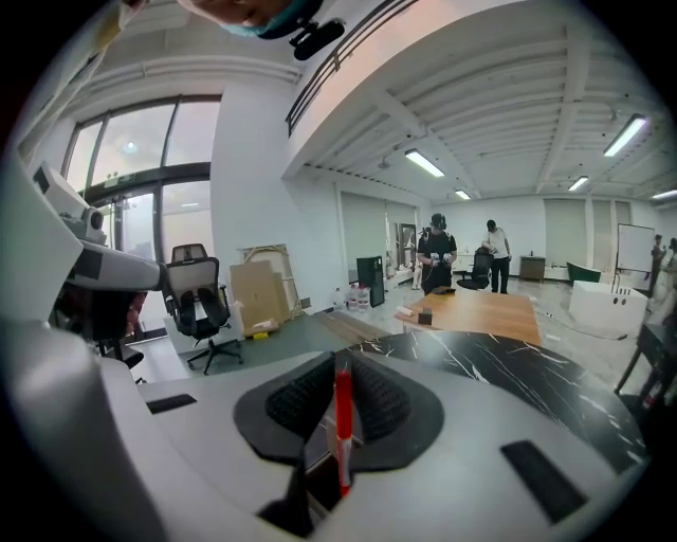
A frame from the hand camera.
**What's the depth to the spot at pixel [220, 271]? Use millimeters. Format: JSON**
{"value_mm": 2244}

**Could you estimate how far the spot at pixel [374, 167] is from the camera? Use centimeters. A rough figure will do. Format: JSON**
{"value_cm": 311}

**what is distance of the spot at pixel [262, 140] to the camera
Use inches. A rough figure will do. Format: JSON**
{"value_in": 93}

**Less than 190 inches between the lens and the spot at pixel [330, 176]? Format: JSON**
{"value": true}

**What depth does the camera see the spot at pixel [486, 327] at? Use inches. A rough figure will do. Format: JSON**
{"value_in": 33}

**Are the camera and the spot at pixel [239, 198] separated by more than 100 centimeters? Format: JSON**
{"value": true}

